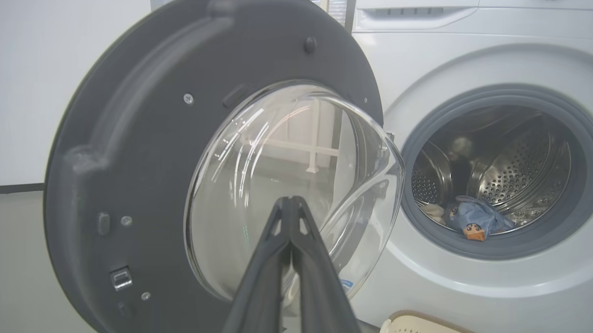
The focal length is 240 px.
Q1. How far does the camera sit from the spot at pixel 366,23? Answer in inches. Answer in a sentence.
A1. It's 15.7 inches away.

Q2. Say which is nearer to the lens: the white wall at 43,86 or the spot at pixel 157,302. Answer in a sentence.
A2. The spot at pixel 157,302 is closer.

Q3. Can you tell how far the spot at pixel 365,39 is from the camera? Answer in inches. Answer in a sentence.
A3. I'd say 16.1 inches.

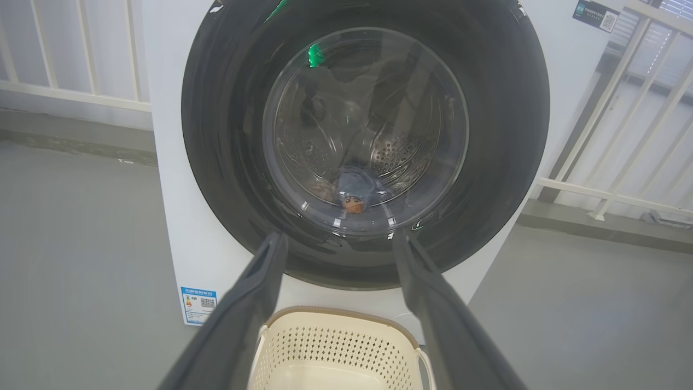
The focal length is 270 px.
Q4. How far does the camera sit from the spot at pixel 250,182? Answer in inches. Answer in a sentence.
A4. It's 15.2 inches away.

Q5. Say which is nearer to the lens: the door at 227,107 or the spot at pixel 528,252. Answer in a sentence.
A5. The door at 227,107 is closer.

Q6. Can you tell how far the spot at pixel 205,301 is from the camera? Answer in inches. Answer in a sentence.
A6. I'd say 20.7 inches.

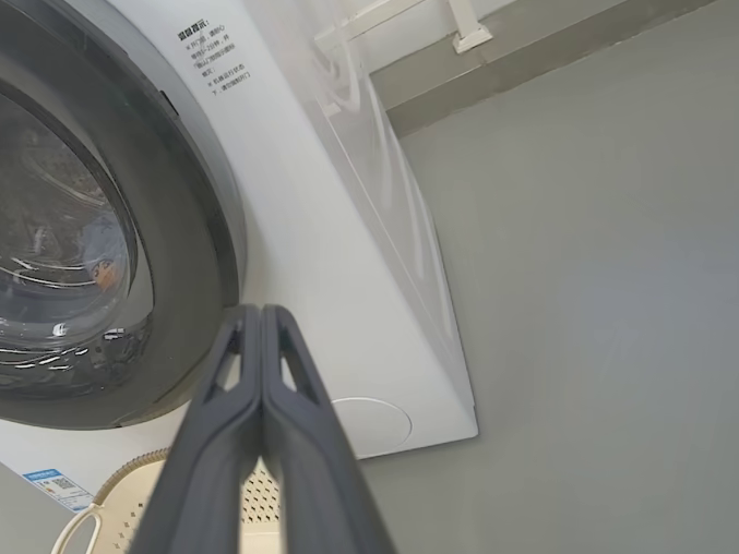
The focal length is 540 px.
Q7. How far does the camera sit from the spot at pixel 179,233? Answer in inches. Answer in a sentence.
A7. It's 13.4 inches away.

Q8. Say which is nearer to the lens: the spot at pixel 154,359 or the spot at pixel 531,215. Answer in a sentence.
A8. The spot at pixel 154,359 is closer.

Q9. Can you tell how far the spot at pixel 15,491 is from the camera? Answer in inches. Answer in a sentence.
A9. I'd say 32.4 inches.

